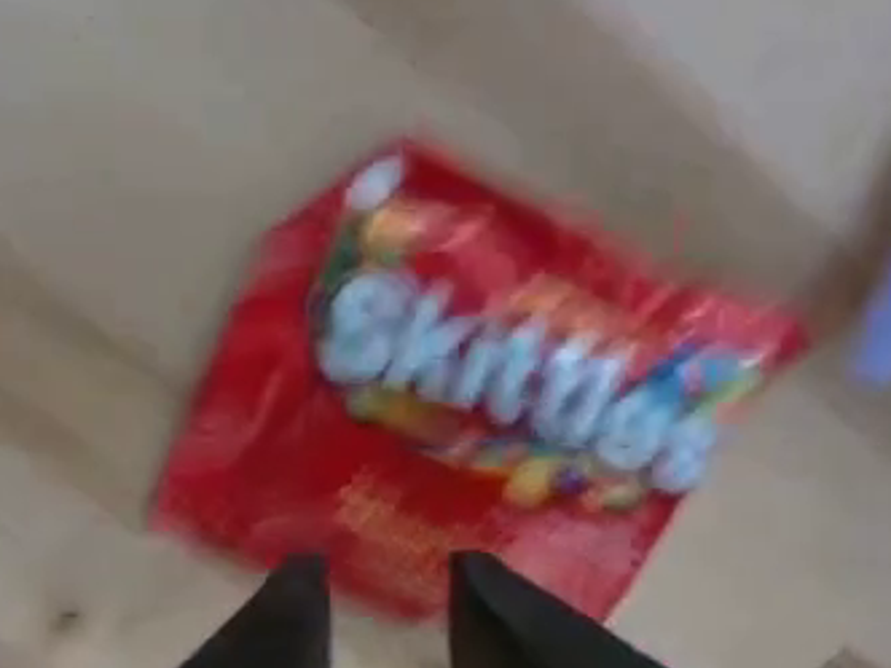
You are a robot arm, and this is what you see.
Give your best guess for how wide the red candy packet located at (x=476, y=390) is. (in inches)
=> Approximately 2.8 inches.
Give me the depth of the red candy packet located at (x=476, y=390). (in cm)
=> Approximately 12.5 centimetres.
